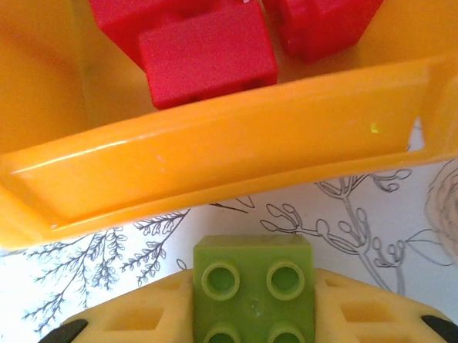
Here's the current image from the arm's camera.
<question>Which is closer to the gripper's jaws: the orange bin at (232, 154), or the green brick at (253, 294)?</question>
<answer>green brick</answer>
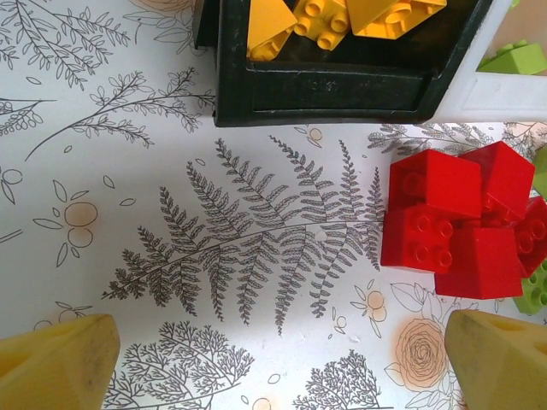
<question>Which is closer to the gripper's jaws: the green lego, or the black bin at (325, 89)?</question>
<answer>black bin</answer>
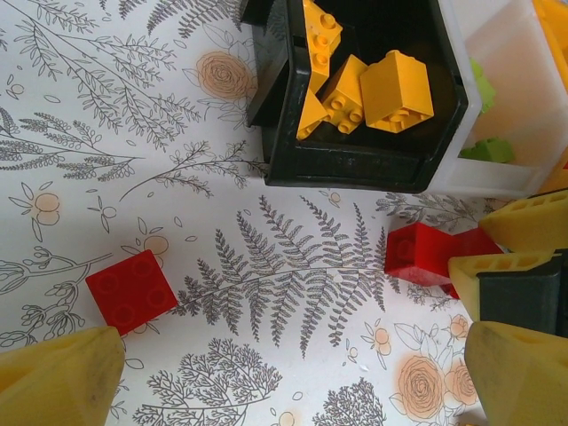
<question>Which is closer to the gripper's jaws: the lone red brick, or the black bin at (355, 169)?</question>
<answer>lone red brick</answer>
